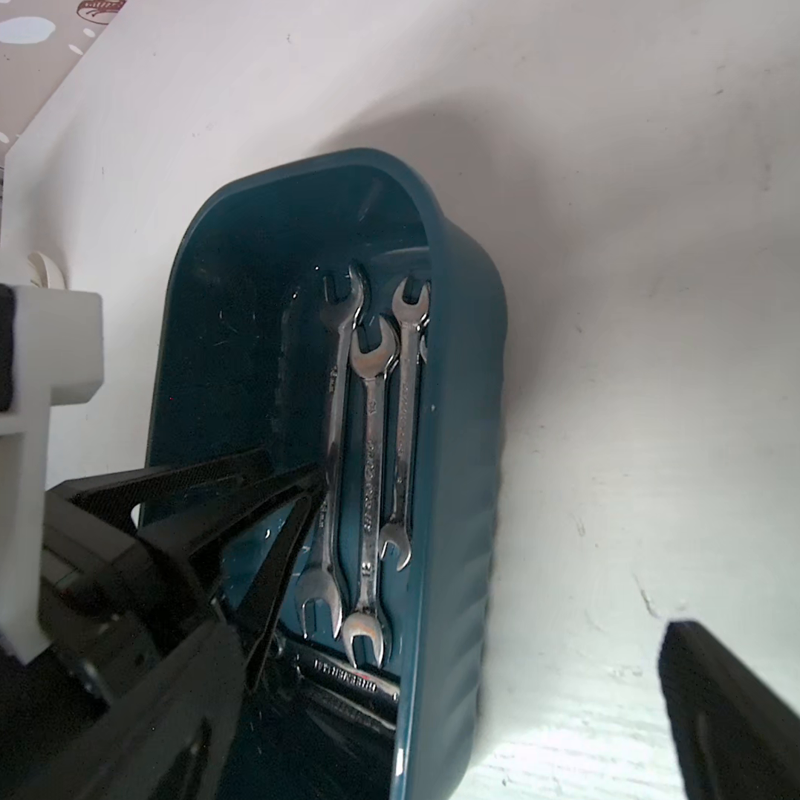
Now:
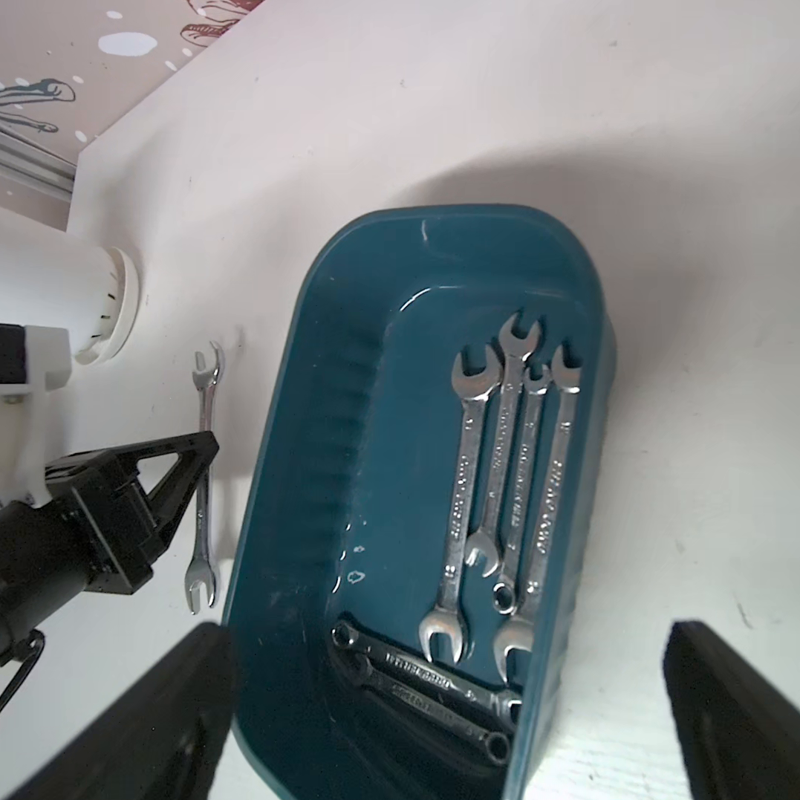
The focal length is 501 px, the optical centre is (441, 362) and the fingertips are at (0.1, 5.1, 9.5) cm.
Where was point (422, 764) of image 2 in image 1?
[349, 776]
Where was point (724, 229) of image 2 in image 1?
[612, 167]
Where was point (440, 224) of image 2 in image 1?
[300, 189]
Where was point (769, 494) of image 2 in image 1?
[668, 464]
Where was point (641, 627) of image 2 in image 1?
[545, 618]
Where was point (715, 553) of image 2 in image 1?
[616, 534]
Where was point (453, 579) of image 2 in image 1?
[370, 576]
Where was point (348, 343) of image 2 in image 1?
[241, 332]
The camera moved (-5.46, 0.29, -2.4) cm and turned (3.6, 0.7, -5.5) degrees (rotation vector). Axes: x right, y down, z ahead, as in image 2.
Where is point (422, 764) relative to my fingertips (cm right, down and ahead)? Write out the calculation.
Same point in image 1: (349, 776)
Lens distortion: small
Corrected for the turn = (349, 776) rotated by (-3.6, -0.7, 5.5) degrees = (294, 821)
Disparity in x = 294 - 422 = -128 px
Pixels from centre = 294 - 441 = -147 px
Depth = (focal length × move right - pixels from centre × move ahead) / disparity = (501 × (-5.46) - (-147) × (-2.4)) / (-128) = (-2735.46 - 352.8) / (-128) = -3088.26 / (-128) = 24.1 cm
Right of the camera ≈ -1.0 cm
Down from the camera ≈ 18.1 cm
Offset = (right, down, depth) - fingertips = (-1.0, 18.1, 24.1) - (0.1, 5.1, 9.5) = (-1.1, 13.0, 14.6) cm
Between the fingers? no
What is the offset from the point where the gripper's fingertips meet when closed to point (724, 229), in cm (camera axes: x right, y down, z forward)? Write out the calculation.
Same point in image 1: (612, 167)
Lens distortion: small
Corrected for the turn = (612, 167) rotated by (-3.6, -0.7, 5.5) degrees = (618, 220)
Disparity in x = 618 - 724 = -106 px
Pixels from centre = 618 - 441 = 177 px
Depth = (focal length × move right - pixels from centre × move ahead) / disparity = (501 × (-5.46) - 177 × (-2.4)) / (-106) = (-2735.46 - (-424.8)) / (-106) = -2310.66 / (-106) = 21.8 cm
Right of the camera ≈ 12.3 cm
Down from the camera ≈ -5.4 cm
Offset = (right, down, depth) - fingertips = (12.3, -5.4, 21.8) - (0.1, 5.1, 9.5) = (12.2, -10.5, 12.3) cm
Between the fingers? no
